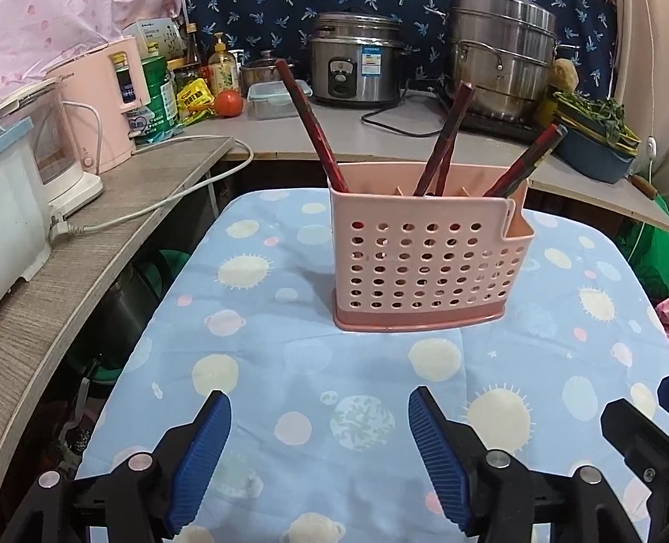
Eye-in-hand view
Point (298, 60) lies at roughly 100.2 cm from the camera.
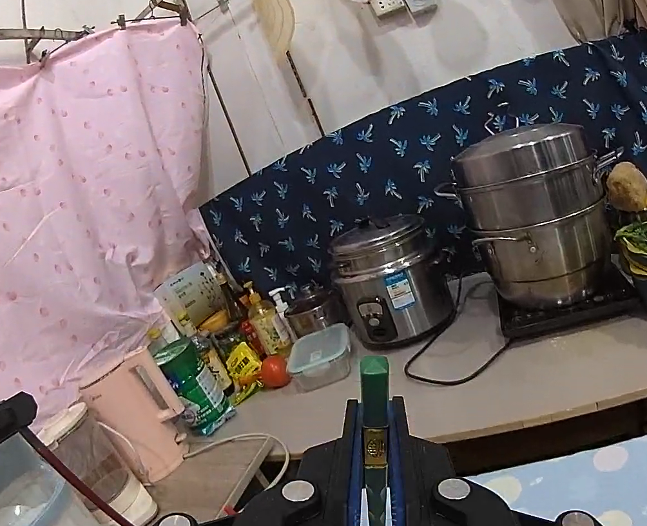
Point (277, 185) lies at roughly 117.6 cm from the camera.
